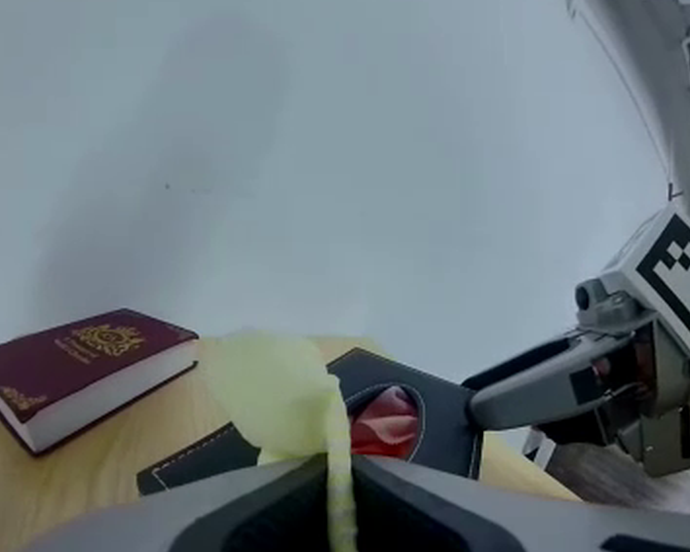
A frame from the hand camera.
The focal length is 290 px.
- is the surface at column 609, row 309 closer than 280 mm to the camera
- Yes
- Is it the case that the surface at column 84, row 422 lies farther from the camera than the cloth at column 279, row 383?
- Yes
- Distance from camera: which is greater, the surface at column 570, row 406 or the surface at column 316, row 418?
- The surface at column 570, row 406 lies farther out.
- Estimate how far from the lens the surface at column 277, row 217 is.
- About 478 mm.
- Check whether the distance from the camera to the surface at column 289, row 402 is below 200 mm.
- Yes
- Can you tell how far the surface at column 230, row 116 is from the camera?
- The camera is 423 mm from the surface at column 230, row 116.
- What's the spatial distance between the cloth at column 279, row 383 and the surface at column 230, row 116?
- It's about 457 mm.
